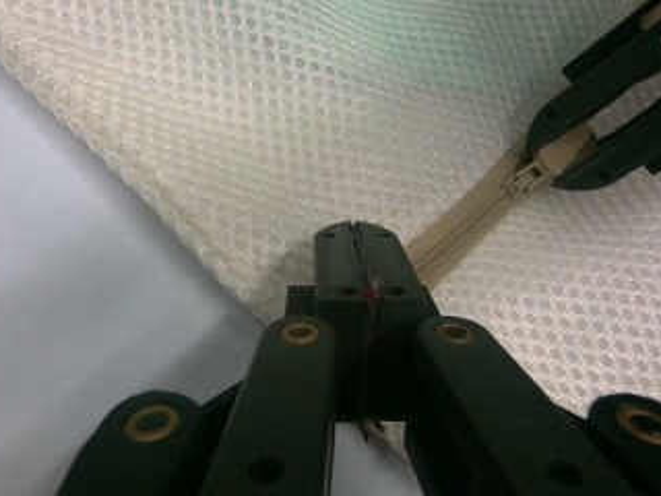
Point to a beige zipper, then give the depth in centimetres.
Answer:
(465, 220), 13.2 centimeters
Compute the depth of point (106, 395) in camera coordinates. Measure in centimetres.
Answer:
9.4 centimeters
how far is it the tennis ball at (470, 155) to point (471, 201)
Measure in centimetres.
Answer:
I can't find the tennis ball in this picture.
